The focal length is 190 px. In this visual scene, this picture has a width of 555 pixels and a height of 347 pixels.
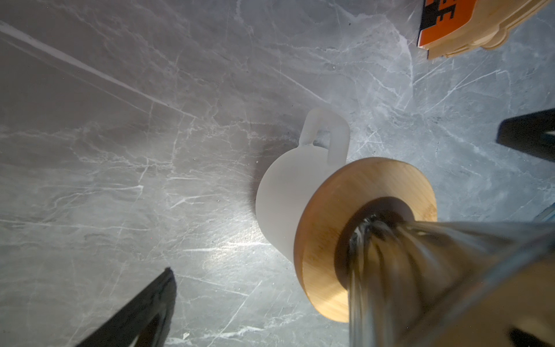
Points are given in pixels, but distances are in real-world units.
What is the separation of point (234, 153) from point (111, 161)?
0.10 metres

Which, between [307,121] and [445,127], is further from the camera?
[445,127]

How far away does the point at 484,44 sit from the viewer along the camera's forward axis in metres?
0.20

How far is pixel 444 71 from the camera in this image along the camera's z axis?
0.23 metres

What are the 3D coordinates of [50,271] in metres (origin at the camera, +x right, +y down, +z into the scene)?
(-0.174, 0.075, 0.154)

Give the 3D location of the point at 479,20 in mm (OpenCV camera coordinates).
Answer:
(194, -129, 180)

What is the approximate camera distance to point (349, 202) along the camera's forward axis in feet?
0.34

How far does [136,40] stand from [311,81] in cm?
14.5

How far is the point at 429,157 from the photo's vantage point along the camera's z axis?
0.841 ft

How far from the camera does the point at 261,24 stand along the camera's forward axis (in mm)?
165

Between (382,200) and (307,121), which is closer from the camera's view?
(382,200)

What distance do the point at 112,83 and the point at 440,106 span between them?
0.35m

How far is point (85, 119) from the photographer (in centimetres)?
14.2

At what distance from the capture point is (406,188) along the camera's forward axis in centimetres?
11.4

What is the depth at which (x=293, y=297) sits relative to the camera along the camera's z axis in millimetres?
233

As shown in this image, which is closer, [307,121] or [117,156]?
[117,156]

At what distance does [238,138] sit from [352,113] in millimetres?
124
